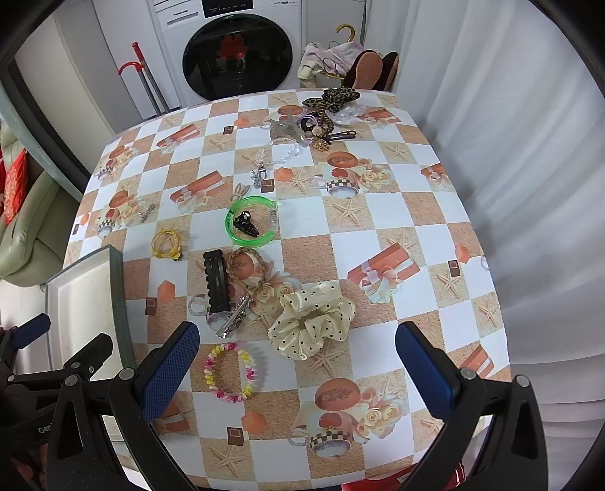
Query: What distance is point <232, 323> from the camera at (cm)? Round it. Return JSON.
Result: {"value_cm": 26}
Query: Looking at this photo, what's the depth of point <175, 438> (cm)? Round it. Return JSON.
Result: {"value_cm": 21}
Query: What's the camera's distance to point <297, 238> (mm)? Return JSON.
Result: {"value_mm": 311}
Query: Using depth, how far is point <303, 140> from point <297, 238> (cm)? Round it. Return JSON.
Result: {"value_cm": 19}
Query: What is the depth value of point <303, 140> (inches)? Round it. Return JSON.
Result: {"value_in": 14}
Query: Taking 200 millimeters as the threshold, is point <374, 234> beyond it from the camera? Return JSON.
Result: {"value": true}
